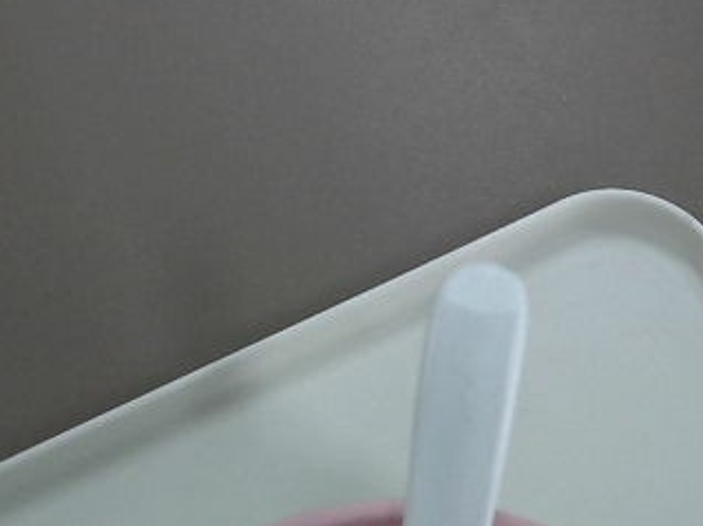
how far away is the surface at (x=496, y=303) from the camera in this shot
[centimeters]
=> 29.0
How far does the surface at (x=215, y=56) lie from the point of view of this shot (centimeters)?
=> 33.3
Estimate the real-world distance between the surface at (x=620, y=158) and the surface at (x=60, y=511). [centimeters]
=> 19.2
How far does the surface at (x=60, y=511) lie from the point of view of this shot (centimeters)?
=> 28.7
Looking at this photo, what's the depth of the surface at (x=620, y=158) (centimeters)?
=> 31.3
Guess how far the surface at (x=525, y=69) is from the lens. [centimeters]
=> 32.5
